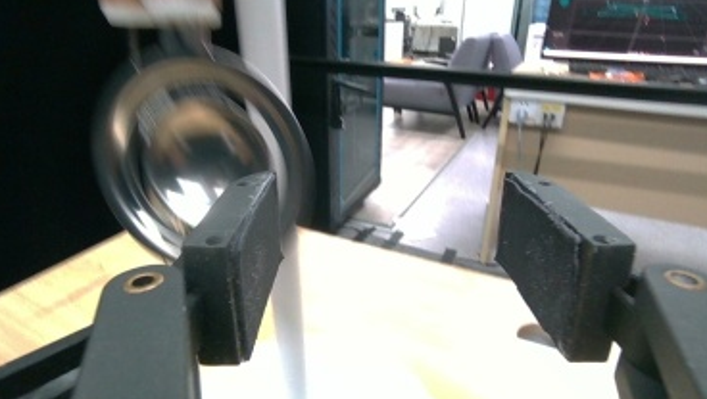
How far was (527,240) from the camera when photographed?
90mm

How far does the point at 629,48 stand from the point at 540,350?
1.504m

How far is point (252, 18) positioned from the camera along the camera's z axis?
0.574 feet

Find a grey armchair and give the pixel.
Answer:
(456,62)

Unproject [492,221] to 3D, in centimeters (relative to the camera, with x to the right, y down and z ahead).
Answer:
(54.5, 8.6, 161.7)

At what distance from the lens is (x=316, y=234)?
23.20 inches

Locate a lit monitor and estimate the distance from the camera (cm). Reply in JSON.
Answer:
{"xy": [644, 6], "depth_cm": 138.9}

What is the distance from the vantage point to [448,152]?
2929 mm

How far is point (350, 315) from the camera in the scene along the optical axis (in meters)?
0.440

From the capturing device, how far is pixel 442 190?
2.346m

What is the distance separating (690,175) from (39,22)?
185.3 centimetres

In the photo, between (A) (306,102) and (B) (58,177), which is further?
(A) (306,102)

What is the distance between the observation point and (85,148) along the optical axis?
1185 mm

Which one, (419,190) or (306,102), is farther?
(419,190)

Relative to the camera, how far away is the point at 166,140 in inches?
7.00

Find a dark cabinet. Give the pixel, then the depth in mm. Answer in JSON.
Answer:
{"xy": [350, 85], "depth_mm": 1602}

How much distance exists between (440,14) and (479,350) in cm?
492.3

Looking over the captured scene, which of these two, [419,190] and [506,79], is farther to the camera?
[419,190]

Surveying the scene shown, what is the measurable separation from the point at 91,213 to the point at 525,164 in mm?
1408

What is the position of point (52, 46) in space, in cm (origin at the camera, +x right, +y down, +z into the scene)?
(-75.1, -38.3, 105.0)
